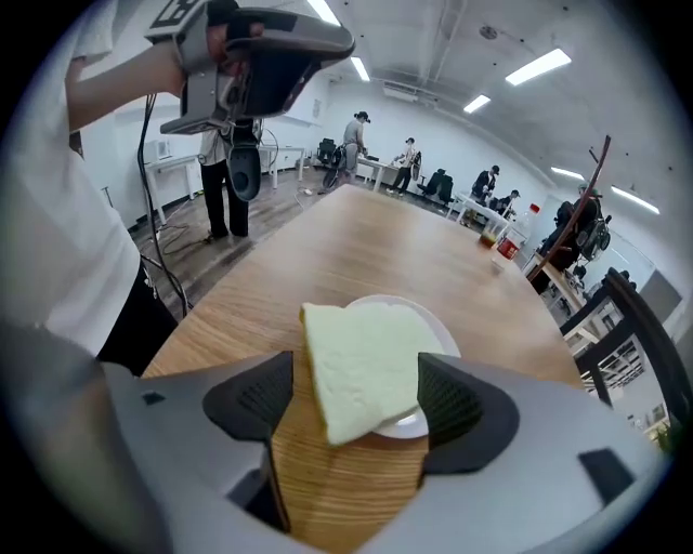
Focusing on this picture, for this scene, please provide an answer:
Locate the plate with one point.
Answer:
[442, 338]

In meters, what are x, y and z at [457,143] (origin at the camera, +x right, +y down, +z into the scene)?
(3.519, -4.347, 3.895)

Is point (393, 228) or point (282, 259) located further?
point (393, 228)

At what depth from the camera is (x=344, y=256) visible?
29.2 centimetres

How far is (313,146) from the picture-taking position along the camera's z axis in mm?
4829

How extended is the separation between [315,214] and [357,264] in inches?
7.72

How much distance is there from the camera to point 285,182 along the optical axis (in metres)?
3.342

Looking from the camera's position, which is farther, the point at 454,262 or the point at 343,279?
the point at 454,262

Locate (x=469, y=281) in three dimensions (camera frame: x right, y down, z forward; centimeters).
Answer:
(28.4, 1.4, 33.9)

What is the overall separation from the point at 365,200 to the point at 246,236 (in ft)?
5.464

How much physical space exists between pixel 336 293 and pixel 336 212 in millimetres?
283

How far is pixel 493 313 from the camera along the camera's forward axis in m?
0.279

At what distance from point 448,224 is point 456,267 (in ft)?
1.164

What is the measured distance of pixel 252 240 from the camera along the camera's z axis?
64.52 inches

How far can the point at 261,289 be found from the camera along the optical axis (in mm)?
201

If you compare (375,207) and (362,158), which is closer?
(375,207)

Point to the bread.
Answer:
(362, 368)

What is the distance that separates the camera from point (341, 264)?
0.275 meters

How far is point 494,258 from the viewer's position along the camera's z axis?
50.2 cm
